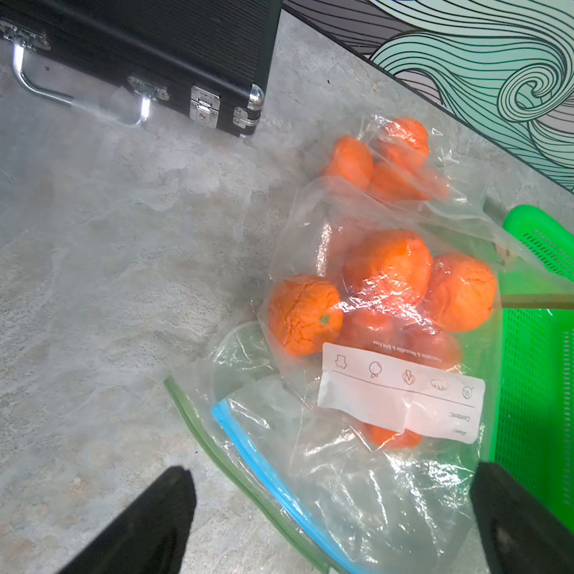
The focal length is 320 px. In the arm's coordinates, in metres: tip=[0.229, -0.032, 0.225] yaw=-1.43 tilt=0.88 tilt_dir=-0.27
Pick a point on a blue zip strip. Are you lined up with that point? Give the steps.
Blue zip strip: at (263, 469)
Spot straight below the gripper: (233, 434)
Offset right in the image ≈ 0.023 m
Offset up in the image ≈ -0.023 m
Image right, in the arm's axes = (cos(yaw), sin(yaw)) = (cos(-1.43), sin(-1.43)) = (0.140, -0.990)
Image up, in the arm's axes = (-sin(yaw), cos(yaw)) = (0.990, 0.140)
Move = offset right × image right + offset up × image up = 0.023 × (0.140, -0.990) + (-0.023) × (0.990, 0.140) = (-0.020, -0.026) m
Goal = tip + move = (0.229, -0.032) + (-0.020, -0.026) = (0.209, -0.058) m
Length of the move = √((-0.020)² + (-0.026)²) = 0.033 m
Lined up (within 0.02 m)? 0.033 ≥ 0.02, so no
